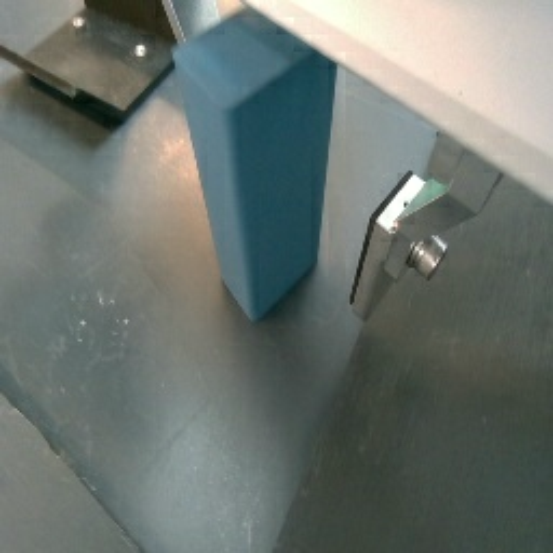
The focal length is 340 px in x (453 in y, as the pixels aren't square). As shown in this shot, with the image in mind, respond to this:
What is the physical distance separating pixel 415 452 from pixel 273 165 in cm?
8.7

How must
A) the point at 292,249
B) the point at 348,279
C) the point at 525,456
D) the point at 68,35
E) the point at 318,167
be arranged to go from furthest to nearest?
the point at 68,35 > the point at 348,279 > the point at 292,249 > the point at 318,167 > the point at 525,456

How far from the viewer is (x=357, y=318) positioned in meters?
0.177

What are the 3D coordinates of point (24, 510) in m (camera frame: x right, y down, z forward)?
(-0.092, 0.066, 0.125)

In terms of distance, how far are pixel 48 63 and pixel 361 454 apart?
0.324m

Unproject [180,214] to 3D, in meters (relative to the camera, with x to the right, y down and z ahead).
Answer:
(-0.057, -0.029, 0.212)

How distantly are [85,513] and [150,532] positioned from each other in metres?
0.026

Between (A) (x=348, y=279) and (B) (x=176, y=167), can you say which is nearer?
(A) (x=348, y=279)

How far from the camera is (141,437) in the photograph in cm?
15.7

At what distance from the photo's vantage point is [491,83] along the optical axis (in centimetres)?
6.1

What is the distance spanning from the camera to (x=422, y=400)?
0.384ft

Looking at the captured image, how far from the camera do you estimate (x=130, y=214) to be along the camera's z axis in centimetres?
21.4

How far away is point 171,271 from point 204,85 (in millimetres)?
110

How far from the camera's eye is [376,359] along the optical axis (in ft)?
0.476

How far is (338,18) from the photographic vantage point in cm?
7.5

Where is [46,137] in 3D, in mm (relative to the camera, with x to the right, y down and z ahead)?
(-168, -78, 250)

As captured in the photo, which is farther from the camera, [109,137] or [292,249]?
[109,137]

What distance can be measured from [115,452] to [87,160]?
0.521 ft

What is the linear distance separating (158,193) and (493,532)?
8.19 inches

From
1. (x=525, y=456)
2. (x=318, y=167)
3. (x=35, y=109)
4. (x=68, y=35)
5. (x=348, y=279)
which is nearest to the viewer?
(x=525, y=456)

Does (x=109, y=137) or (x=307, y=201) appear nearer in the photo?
(x=307, y=201)

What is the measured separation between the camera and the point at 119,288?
192 millimetres

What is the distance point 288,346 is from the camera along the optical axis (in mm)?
173
